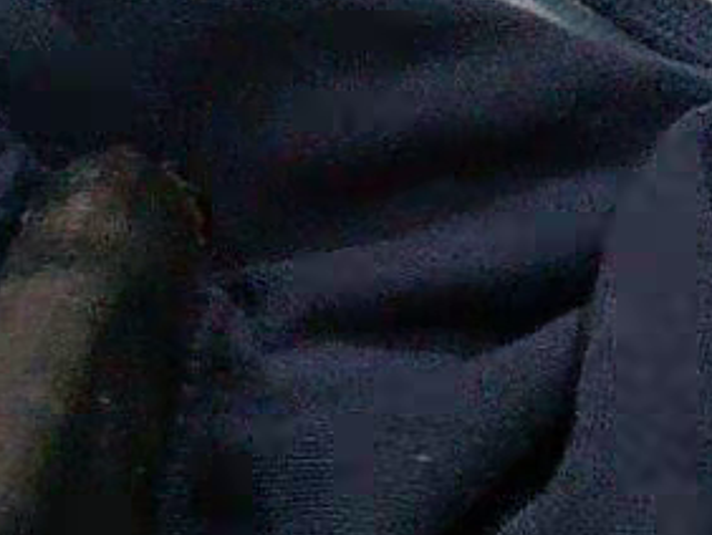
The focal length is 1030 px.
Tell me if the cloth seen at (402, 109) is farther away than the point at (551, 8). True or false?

false

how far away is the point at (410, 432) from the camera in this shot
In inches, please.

The estimated depth of the point at (410, 432) from the camera is 3in.

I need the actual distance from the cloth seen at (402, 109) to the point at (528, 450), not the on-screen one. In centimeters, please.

Going straight from the cloth seen at (402, 109) to the point at (528, 450) covers 4cm.

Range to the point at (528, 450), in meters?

Measured from the camera, the point at (528, 450) is 0.09m away.

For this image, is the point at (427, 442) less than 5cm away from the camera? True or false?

false

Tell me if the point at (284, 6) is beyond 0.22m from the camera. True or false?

false

